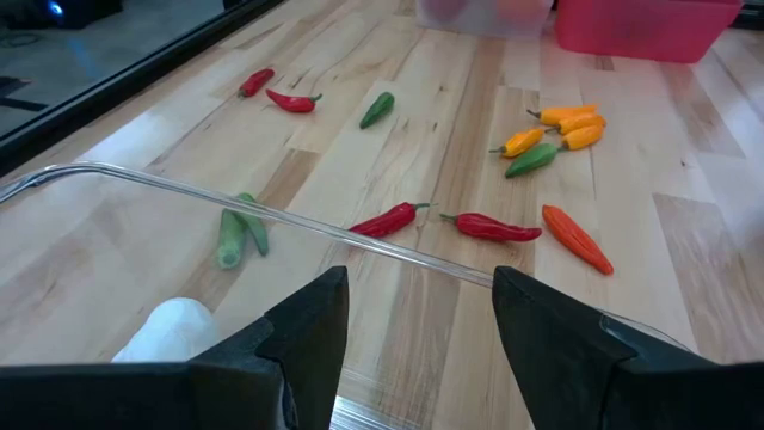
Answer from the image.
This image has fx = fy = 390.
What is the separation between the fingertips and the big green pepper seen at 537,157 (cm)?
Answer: 24.2 cm
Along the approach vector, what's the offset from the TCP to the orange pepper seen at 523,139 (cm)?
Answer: 23.4 cm
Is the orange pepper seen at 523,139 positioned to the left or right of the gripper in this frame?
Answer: right
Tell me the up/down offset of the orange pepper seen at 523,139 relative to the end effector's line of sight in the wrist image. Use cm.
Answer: up by 0.7 cm
